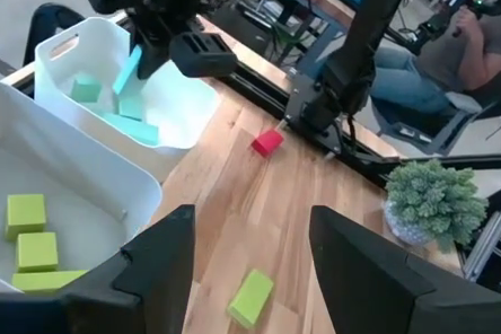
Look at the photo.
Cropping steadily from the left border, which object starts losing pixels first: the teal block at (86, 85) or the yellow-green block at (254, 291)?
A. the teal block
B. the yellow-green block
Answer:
A
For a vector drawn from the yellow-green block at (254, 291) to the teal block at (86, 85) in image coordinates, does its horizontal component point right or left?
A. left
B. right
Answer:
A
